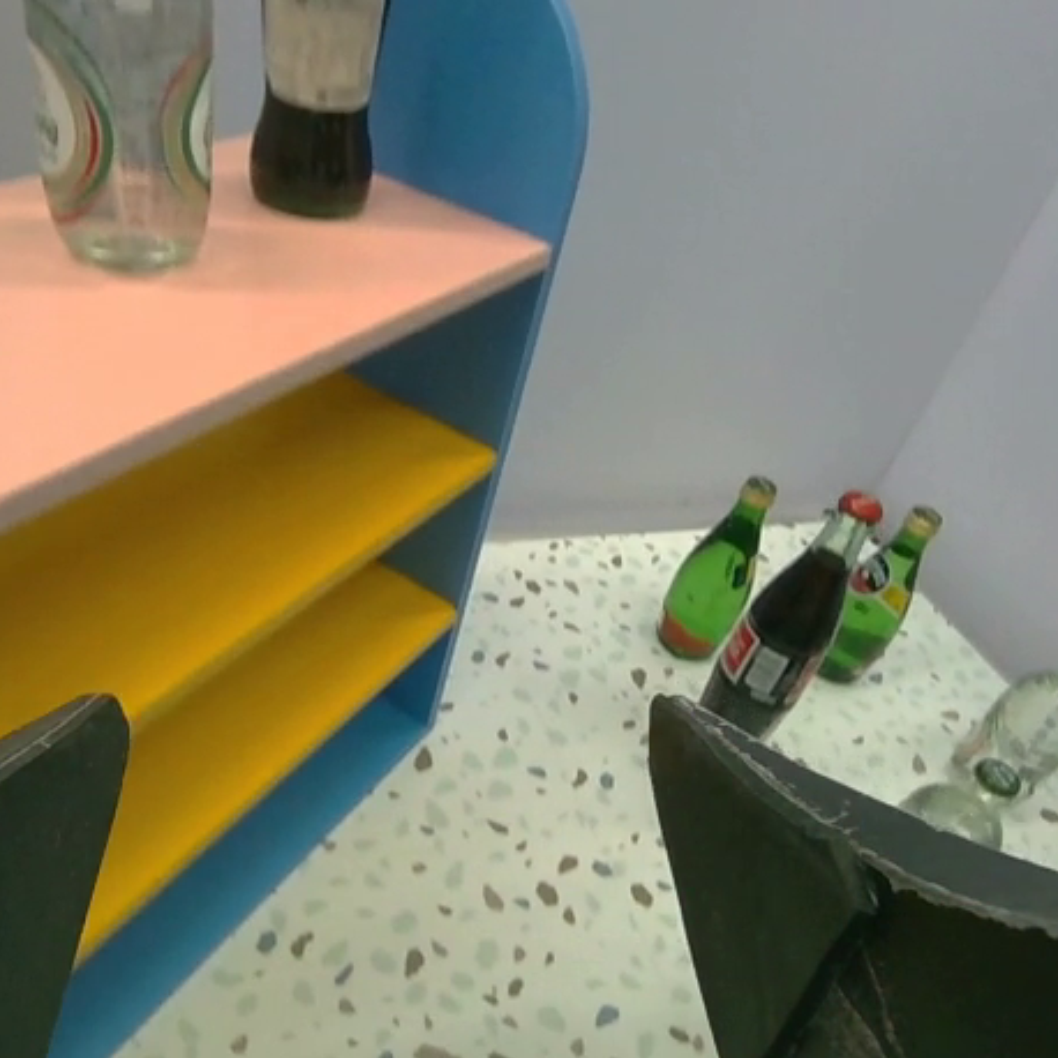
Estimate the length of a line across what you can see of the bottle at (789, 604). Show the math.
Physical size ≈ 5.3 cm
Edge pixels: (763, 590), (834, 628)
Size in the image = √((834 − 763)² + (628 − 590)²) = 81 px
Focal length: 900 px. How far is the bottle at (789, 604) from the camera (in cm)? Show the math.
Distance = focal length × physical size ÷ size in the image = 900 × 5.3 ÷ 81 = 58.9 cm
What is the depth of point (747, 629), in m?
0.639
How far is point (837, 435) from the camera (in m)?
1.033
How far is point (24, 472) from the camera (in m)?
0.261
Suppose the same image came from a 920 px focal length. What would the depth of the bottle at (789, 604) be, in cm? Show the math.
Distance = focal length × physical size ÷ size in the image = 920 × 5.3 ÷ 81 = 60.2 cm
